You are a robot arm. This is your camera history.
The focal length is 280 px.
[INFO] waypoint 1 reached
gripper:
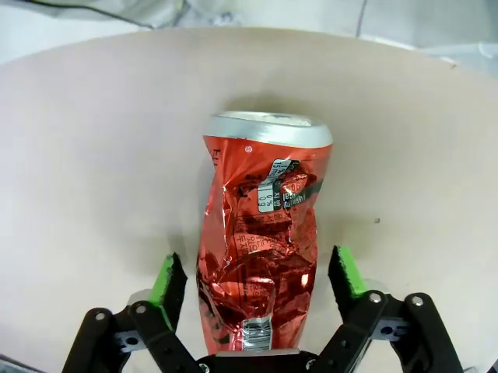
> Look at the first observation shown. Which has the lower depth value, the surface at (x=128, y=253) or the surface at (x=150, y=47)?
surface at (x=150, y=47)
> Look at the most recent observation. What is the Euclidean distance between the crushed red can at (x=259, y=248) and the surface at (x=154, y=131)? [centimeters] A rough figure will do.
7
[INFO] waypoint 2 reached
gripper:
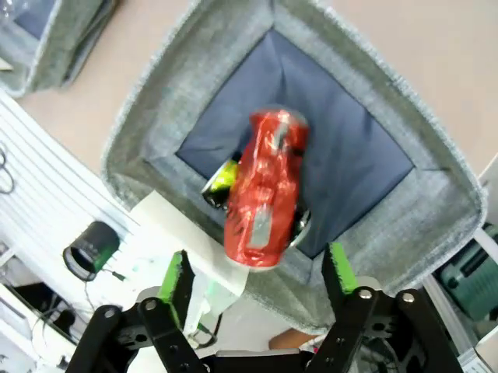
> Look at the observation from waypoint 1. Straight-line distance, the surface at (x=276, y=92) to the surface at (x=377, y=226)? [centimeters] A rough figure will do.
9
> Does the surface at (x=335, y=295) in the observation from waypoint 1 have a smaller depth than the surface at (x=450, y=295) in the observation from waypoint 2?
yep
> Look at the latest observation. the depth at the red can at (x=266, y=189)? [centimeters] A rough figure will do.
21
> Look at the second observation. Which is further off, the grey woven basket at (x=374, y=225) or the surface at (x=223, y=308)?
surface at (x=223, y=308)
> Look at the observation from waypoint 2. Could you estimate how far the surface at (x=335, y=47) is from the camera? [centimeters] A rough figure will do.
21
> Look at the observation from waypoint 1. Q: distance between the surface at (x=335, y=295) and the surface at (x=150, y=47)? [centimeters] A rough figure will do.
15
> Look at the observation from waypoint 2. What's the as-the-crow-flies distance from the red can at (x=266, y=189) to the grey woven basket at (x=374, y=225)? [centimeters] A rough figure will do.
15
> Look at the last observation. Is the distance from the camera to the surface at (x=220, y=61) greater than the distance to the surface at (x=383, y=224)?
nope
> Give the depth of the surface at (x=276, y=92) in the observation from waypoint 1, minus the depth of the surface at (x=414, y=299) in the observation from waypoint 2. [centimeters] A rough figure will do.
3
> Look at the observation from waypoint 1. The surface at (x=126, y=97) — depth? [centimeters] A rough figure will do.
12
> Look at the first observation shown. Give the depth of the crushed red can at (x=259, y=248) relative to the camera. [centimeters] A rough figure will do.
10
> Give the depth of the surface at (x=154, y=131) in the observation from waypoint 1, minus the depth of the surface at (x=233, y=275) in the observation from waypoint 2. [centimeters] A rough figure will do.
-13
